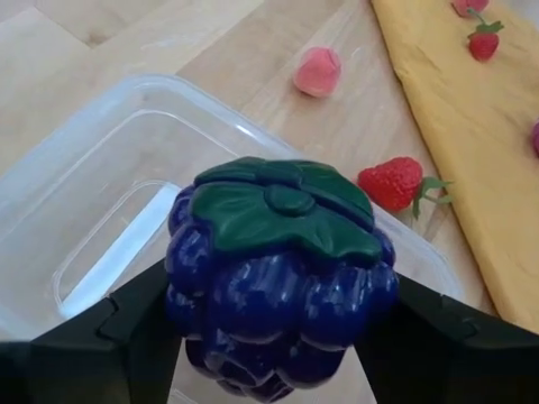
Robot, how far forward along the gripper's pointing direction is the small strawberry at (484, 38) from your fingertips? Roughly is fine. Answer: About 0.26 m
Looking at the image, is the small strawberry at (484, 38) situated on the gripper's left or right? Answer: Right
